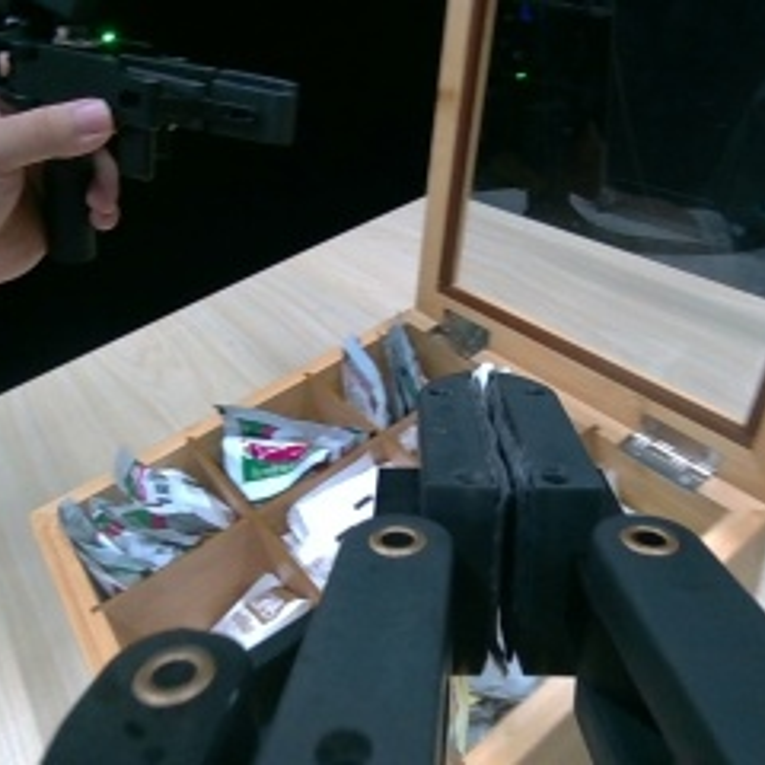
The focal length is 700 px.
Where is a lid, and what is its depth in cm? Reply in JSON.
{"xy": [667, 148], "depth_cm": 28.0}
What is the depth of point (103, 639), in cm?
25.8
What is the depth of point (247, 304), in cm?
60.3
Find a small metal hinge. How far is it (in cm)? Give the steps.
Position in the image: (680, 457)
Endpoints: (631, 435), (708, 473)
Size in the image = √((708 - 631)² + (473 - 435)²) = 86 px
Real size ≈ 3.5 cm
Distance from the camera = focal length × real size / size in the image = 700 × 3.5 / 86 = 28.5 cm
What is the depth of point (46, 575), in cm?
38.8
